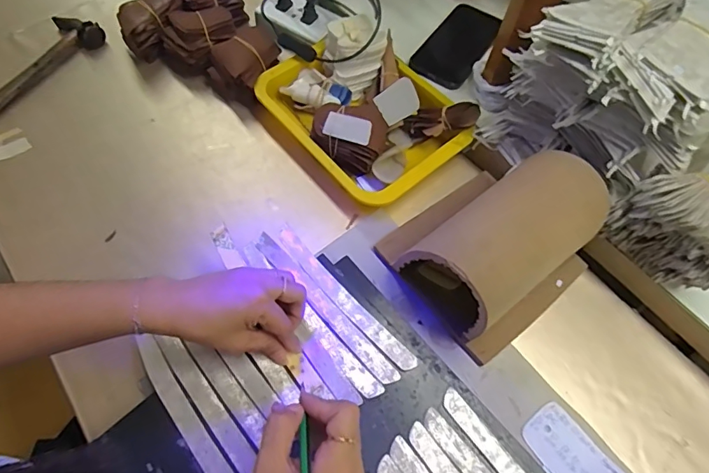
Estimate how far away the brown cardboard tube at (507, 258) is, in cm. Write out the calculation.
Endpoints: (432, 310), (590, 164)
Real size ~ 22.5 cm
Size in the image = sqrt((590 - 432)**2 + (310 - 164)**2) = 215 px
Focal length ~ 460 px
Distance from the camera = focal length * real size / size in the image = 460 * 22.5 / 215 = 48.1 cm
